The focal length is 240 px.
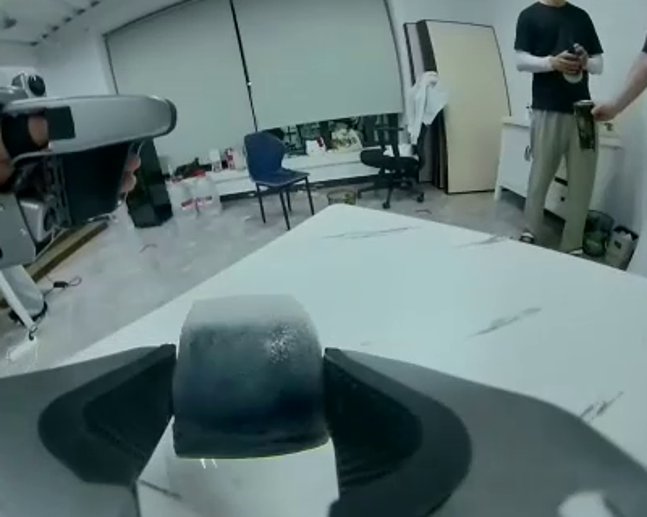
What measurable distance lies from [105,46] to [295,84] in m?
2.68

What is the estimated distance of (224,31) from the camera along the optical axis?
1994 mm

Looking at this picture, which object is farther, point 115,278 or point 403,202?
point 403,202

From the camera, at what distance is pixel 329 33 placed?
220.8 cm

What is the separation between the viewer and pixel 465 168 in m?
2.47

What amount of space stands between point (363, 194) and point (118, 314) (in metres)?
2.55

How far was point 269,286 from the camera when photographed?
32.7 cm

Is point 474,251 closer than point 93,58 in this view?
Yes

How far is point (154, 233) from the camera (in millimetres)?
2286

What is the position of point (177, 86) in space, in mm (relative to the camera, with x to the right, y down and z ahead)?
(-1707, -2156, 2208)

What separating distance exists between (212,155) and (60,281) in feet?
7.67

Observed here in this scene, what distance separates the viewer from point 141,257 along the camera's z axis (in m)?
1.89

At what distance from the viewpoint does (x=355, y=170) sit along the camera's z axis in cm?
302.2

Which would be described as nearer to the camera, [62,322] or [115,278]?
[62,322]

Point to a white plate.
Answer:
(233,509)

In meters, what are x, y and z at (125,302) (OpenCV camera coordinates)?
(-1.392, 0.366, 1.382)

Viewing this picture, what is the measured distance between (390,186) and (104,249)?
323.3 centimetres

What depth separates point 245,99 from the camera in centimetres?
247.7
